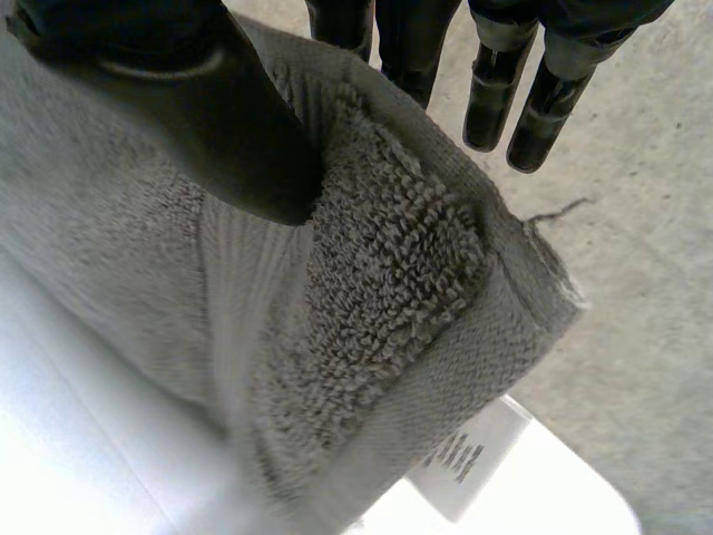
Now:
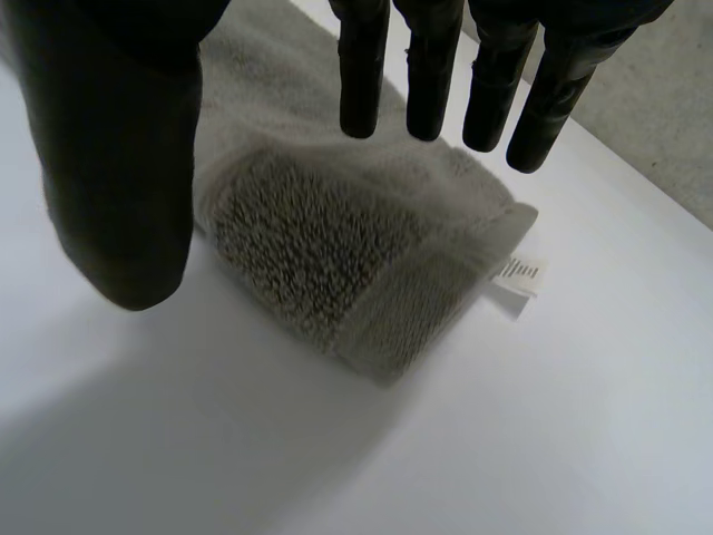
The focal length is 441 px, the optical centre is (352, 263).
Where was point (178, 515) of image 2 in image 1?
out of view
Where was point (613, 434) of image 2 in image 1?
out of view
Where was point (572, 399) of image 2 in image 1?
out of view
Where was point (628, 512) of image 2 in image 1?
out of view
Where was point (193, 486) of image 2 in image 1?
out of view
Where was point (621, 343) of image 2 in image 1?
out of view
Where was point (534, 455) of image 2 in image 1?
out of view
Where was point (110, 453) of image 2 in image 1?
out of view
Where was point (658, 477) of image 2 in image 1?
out of view
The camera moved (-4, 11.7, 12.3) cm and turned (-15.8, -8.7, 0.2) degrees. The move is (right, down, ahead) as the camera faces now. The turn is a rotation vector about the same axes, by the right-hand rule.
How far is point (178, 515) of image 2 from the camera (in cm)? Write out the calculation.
Match in image 1: out of view, so can't triangulate
Depth ≈ 21.9 cm
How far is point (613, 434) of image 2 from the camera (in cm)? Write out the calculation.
Match in image 1: out of view, so can't triangulate
Depth ≈ 32.6 cm
